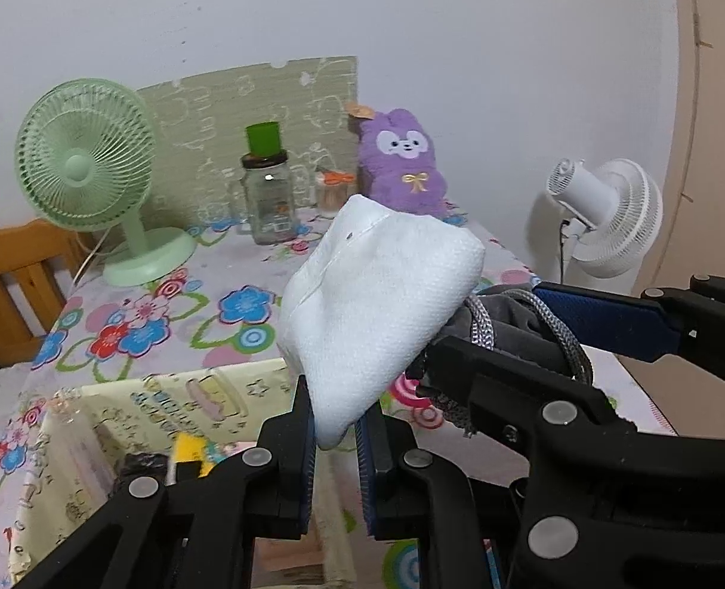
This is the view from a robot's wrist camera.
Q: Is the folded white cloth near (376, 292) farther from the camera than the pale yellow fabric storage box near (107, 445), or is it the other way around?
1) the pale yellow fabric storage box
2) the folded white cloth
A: 1
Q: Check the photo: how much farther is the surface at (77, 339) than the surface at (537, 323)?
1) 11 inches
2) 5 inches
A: 1
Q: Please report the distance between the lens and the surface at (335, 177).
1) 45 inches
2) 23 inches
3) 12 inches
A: 2
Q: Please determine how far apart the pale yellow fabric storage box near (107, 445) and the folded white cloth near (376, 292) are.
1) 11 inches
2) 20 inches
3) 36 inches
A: 1
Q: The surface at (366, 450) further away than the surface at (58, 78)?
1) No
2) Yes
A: 1
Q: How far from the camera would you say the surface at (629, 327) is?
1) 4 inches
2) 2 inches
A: 1
